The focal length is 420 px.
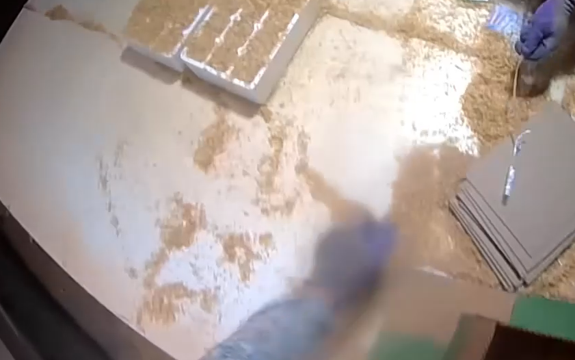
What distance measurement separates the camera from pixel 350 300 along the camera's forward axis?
1.716ft

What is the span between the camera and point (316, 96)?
0.776m

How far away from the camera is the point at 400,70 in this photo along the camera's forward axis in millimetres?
740

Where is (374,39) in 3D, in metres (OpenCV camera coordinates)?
(0.165, -0.269, 0.767)

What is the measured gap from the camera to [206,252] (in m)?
0.751

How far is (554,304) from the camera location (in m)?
0.574

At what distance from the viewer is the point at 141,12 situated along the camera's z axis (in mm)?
842

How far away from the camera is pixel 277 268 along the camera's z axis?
724 millimetres

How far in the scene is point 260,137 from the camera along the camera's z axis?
77.6cm

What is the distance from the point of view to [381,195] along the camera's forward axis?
0.690 m
